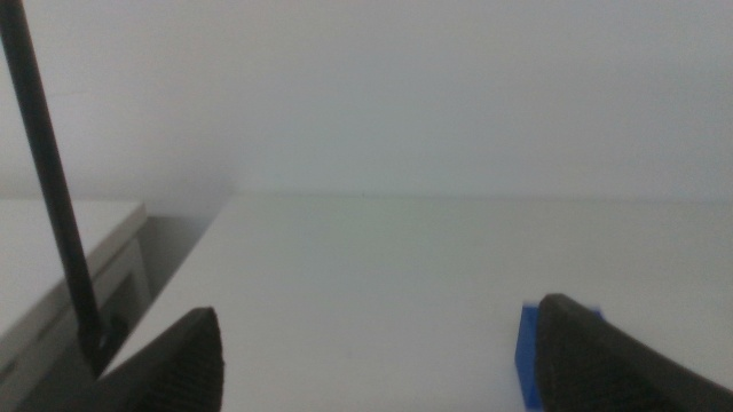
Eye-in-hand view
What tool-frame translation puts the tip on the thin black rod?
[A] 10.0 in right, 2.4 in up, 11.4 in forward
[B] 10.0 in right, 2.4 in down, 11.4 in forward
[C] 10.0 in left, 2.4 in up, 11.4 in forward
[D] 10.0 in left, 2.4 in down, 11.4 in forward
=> [C]
